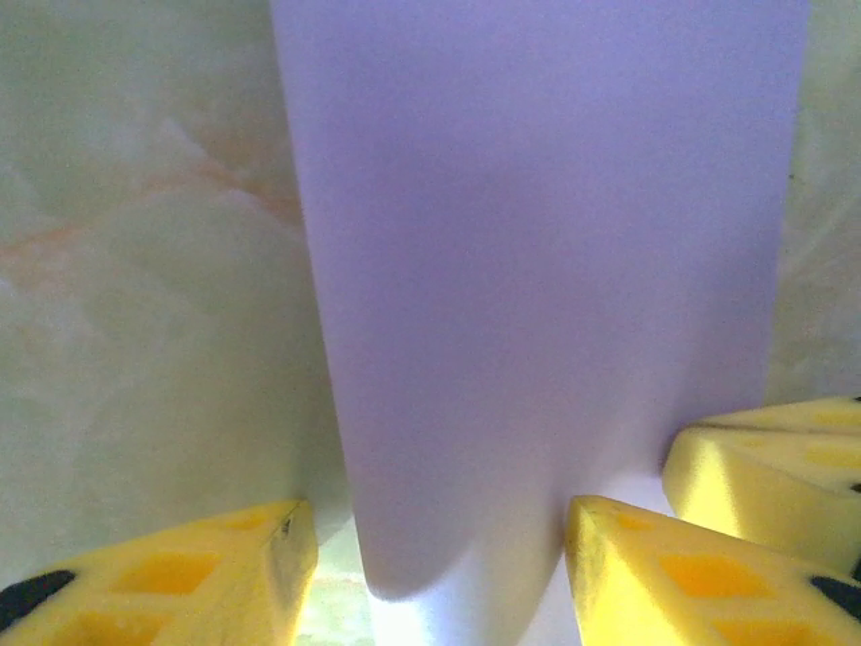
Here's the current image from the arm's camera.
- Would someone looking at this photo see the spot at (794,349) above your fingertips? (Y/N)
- Y.
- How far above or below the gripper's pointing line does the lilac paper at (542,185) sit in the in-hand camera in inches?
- 2.0 inches up.
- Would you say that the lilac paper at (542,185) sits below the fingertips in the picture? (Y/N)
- N.
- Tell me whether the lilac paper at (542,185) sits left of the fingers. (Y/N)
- N.
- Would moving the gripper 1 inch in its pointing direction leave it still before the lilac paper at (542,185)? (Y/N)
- N.
